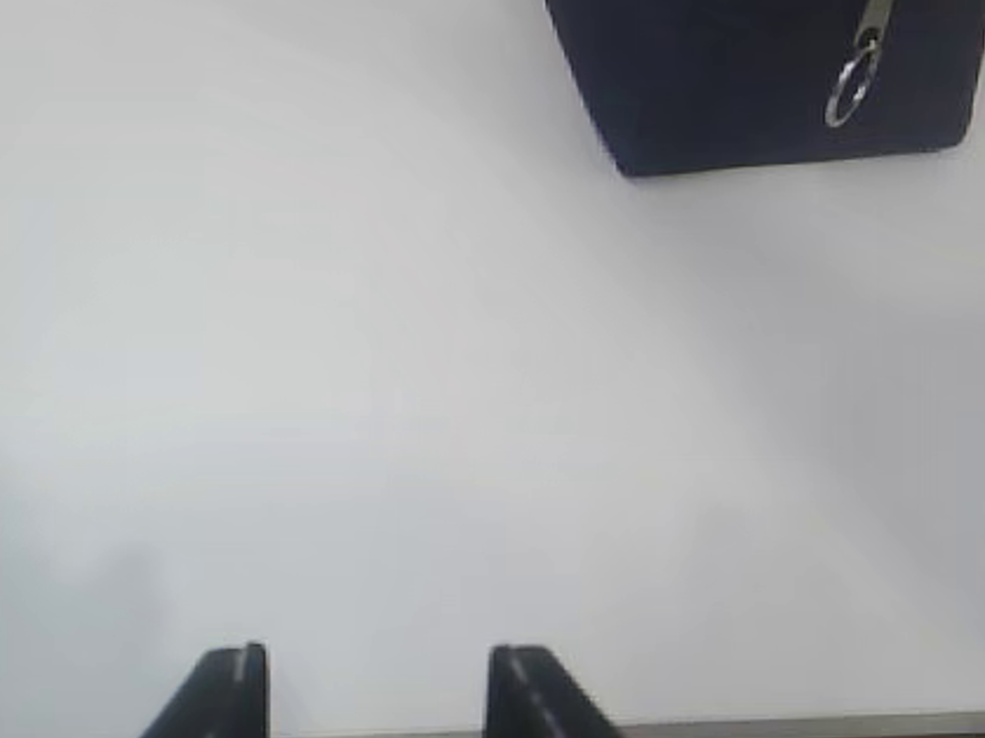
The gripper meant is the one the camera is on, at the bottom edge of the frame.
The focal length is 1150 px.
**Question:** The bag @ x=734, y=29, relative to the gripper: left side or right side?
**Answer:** Confirmed: right.

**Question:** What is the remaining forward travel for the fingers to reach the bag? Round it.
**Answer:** That'd be 32cm.

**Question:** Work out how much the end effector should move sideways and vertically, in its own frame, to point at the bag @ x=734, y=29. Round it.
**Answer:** You'd move 12cm right and 6cm up.

